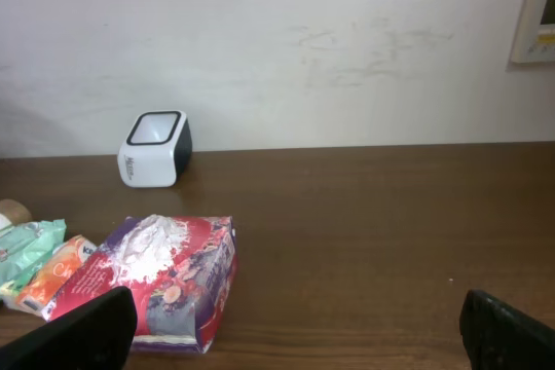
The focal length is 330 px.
From the hand's current position, the orange pack near (76,250) is to the left.
Relative to the jaws, the side-to-side position of the teal pack near (7,256) is 291mm to the left.
The image puts the teal pack near (7,256) at a depth of 332mm.
The orange pack near (76,250) lies ahead of the gripper tips, along the gripper axis, by 187mm.
